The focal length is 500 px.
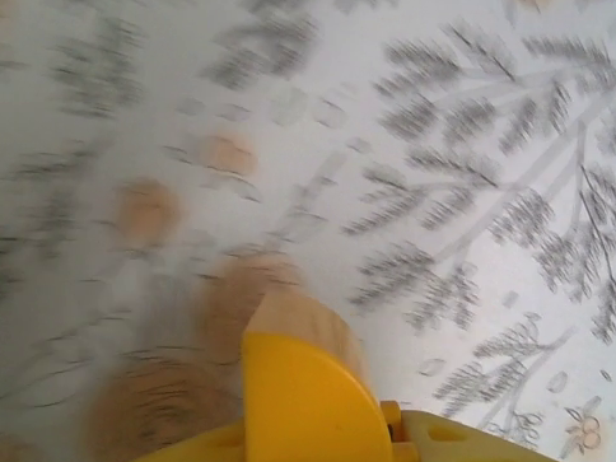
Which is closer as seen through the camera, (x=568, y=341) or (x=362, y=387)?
(x=362, y=387)

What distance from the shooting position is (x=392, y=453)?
7.3cm

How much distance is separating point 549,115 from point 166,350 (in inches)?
4.94

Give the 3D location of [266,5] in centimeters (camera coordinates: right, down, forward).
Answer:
(-1.1, -6.2, 14.0)

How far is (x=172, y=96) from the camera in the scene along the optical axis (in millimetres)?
137

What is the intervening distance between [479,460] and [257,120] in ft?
0.331

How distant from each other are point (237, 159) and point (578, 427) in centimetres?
12.1

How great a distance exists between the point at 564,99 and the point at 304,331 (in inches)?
4.53

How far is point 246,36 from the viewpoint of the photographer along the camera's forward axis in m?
0.139

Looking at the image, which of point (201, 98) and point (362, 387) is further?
point (201, 98)

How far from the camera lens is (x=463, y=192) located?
138 millimetres

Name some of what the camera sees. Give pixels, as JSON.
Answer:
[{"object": "small yellow-orange lego", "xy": [391, 413]}]

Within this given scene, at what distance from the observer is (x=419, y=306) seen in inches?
5.32

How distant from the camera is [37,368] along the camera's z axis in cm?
13.0

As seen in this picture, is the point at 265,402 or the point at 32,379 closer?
the point at 265,402

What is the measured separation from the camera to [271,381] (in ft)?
0.215

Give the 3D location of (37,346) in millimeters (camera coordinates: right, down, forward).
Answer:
(-71, 31, 131)

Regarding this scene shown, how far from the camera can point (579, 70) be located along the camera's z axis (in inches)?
5.59
